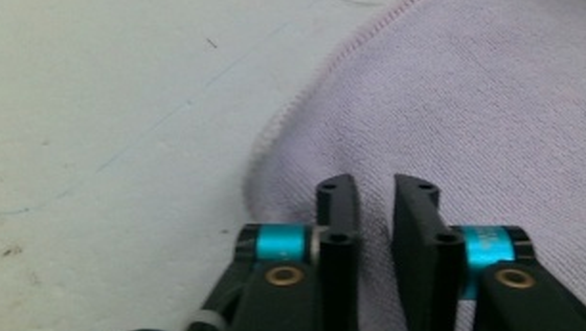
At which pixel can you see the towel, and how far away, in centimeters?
(550,106), 11.9 centimeters

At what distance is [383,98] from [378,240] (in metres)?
0.041

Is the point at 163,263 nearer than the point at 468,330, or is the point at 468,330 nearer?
the point at 468,330

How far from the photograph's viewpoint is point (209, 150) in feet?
0.415

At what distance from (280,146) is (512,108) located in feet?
0.238

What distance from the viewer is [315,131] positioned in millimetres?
108

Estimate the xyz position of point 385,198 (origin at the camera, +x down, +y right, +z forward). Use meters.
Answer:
(0.008, 0.022, 0.097)

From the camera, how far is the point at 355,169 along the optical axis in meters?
0.101

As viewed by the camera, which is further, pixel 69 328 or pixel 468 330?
pixel 69 328

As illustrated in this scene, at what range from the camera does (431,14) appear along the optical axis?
142 millimetres

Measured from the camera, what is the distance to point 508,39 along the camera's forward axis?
0.135 meters

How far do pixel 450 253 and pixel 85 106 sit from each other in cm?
11.9

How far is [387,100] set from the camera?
11.4 cm

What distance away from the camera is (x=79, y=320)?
0.108 metres

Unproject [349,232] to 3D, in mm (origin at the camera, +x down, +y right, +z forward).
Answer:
(12, 11, 76)

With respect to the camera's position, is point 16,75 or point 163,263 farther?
point 16,75

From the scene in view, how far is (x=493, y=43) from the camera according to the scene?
0.135m

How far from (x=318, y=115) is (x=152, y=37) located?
7.1 centimetres
